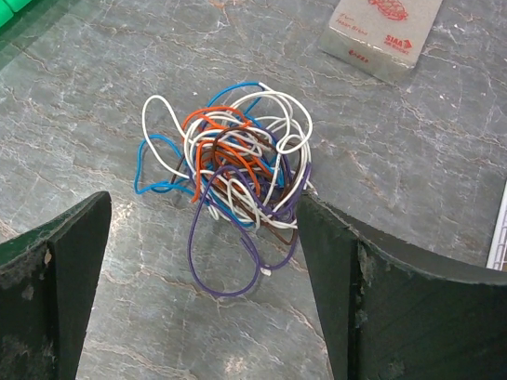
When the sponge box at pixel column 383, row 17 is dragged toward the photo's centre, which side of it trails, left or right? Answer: right
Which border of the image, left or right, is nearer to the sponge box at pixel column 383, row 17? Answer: right
